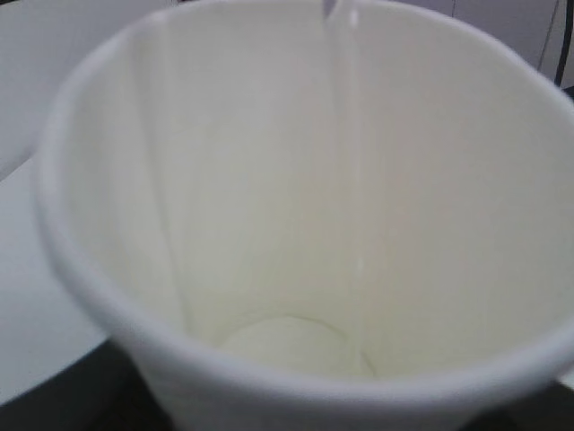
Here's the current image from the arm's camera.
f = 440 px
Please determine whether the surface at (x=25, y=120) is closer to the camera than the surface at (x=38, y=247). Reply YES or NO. NO
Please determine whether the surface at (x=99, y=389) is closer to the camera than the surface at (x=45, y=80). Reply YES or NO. YES
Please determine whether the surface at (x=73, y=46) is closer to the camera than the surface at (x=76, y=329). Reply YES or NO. NO
